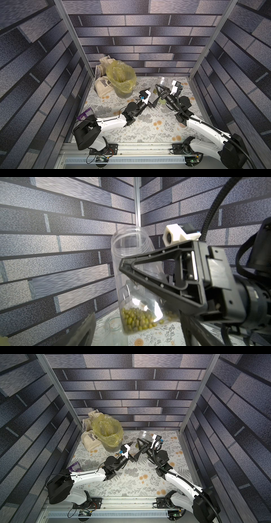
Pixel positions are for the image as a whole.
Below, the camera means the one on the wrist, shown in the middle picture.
> So how far away from us is the mung beans at pixel (137,319) in this picture? [centimeters]
roughly 8.3 centimeters
